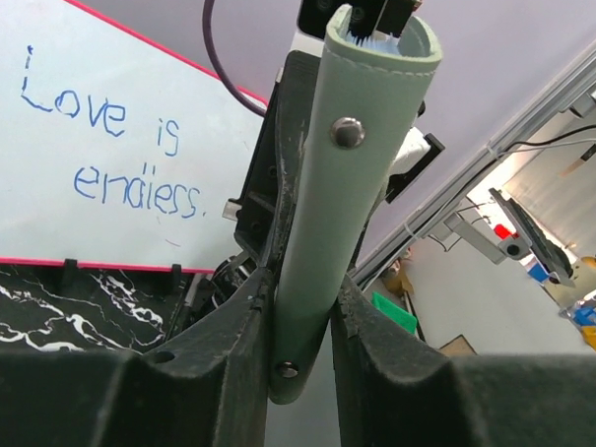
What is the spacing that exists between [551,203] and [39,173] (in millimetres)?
3779

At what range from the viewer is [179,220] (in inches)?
24.45

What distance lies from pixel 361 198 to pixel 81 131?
501mm

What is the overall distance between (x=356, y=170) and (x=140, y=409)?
0.060 meters

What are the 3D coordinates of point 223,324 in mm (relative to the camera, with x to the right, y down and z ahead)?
(-16, 22, 93)

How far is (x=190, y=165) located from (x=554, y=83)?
0.618m

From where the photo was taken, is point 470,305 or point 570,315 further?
point 470,305

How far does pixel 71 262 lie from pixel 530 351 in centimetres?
266.9

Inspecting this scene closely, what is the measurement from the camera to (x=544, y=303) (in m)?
2.615

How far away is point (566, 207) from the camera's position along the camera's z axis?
3.272 meters

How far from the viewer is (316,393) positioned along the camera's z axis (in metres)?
0.688

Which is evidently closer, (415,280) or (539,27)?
(539,27)

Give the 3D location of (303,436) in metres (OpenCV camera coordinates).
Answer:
(0.009, 0.303, 0.600)

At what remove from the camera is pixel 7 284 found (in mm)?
463

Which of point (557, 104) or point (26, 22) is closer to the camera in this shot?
point (26, 22)

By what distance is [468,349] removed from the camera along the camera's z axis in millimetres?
2728

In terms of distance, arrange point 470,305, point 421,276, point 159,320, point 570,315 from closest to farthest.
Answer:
point 159,320 < point 570,315 < point 470,305 < point 421,276

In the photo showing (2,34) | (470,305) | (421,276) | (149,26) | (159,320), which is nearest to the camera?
(2,34)

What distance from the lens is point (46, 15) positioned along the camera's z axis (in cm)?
46.1

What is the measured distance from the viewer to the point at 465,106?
74.3 cm

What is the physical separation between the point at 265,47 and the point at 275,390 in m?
0.657

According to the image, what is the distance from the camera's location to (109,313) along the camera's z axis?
525 mm

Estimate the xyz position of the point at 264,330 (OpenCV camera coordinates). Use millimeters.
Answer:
(-8, 26, 103)
